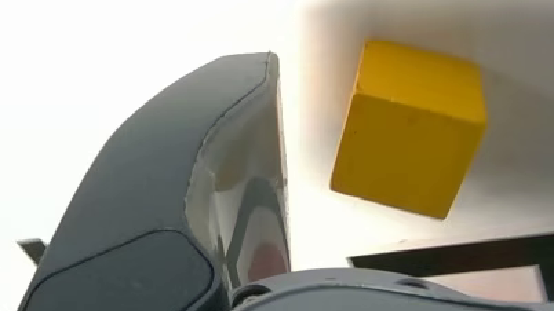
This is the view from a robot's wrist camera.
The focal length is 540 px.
What's the distance to the matte yellow cube near (409, 125) from the camera position? Report lengths in centimetres. -> 16.3 cm
how big is the matte yellow cube near (409, 125) lengthwise
Report lengths in centimetres. -> 5.6 cm
To pick up the matte yellow cube near (409, 125), how wide is it across? Report lengths in centimetres. -> 4.0 cm
